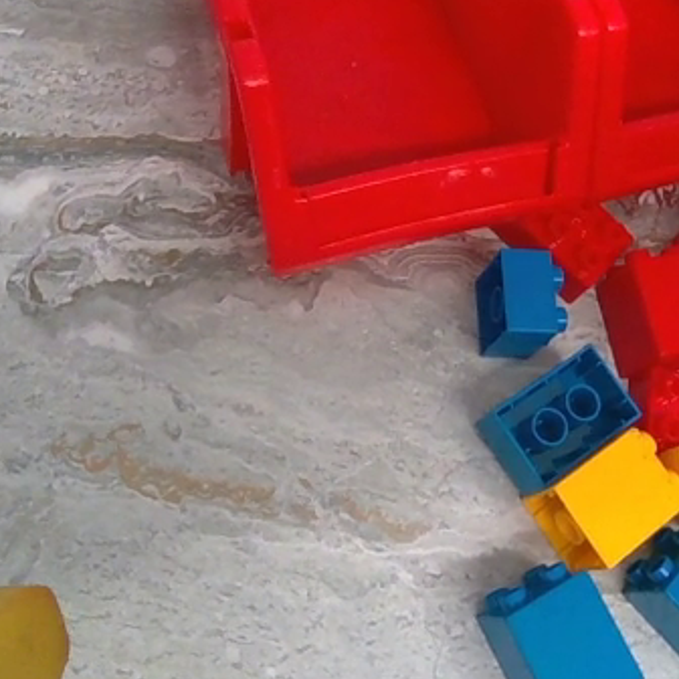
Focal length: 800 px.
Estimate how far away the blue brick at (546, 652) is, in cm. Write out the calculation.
Real size ≈ 4.0 cm
Edge pixels: (505, 675), (613, 617)
Size in pixels = √((613 - 505)² + (675 - 617)²) = 123 px
Depth = focal length × real size / size in pixels = 800 × 4.0 / 123 = 26.0 cm
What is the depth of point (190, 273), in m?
0.28
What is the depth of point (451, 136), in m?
0.33
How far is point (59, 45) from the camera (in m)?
0.30
